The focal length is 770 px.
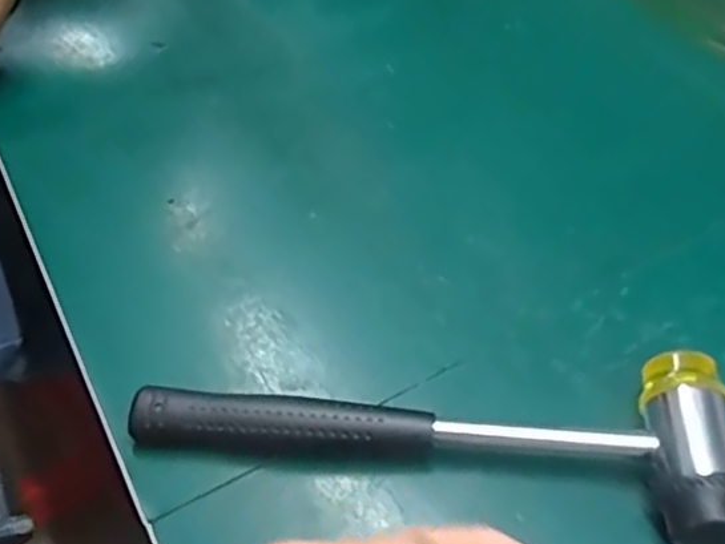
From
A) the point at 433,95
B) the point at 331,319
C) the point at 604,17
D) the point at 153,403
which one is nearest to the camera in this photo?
the point at 153,403

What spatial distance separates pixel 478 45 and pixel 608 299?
223 millimetres

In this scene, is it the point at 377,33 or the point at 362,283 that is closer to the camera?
the point at 362,283

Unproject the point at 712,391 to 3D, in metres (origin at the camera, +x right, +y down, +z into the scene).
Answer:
(0.146, 0.050, 0.324)

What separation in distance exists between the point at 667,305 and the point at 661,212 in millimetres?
65

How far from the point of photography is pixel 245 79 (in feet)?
1.72

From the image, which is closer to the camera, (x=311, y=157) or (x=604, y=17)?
(x=311, y=157)

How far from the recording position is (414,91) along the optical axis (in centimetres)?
50.4

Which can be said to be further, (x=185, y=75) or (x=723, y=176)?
(x=185, y=75)

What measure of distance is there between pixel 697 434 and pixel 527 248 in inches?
5.61

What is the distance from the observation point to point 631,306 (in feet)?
1.28

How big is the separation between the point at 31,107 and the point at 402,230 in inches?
10.87

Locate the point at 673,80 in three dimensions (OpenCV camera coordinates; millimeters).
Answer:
(204, -125, 511)

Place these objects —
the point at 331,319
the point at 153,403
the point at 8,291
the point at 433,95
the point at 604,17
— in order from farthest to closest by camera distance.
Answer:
1. the point at 8,291
2. the point at 604,17
3. the point at 433,95
4. the point at 331,319
5. the point at 153,403

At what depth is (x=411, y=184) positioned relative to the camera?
1.481 feet

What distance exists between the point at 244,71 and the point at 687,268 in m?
0.31

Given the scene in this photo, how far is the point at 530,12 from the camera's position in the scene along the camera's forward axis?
0.56m

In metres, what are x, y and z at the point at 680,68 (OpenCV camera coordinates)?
(0.211, -0.135, 0.519)

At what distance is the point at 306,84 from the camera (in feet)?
1.69

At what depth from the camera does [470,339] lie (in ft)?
1.25

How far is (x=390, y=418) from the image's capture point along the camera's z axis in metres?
0.33

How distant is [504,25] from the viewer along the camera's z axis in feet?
1.80
